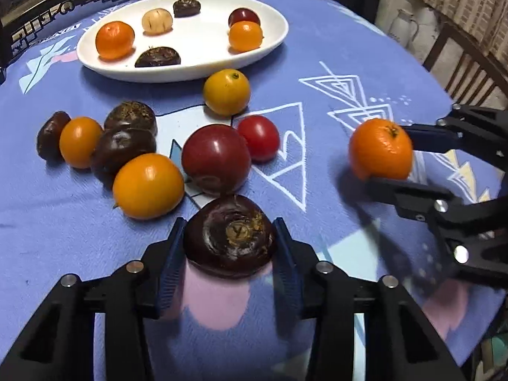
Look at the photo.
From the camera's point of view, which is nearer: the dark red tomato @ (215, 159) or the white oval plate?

The dark red tomato.

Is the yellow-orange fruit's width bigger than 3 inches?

No.

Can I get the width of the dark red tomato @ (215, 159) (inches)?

Approx. 1.5 inches.

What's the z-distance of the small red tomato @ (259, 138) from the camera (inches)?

Approx. 5.6 inches.

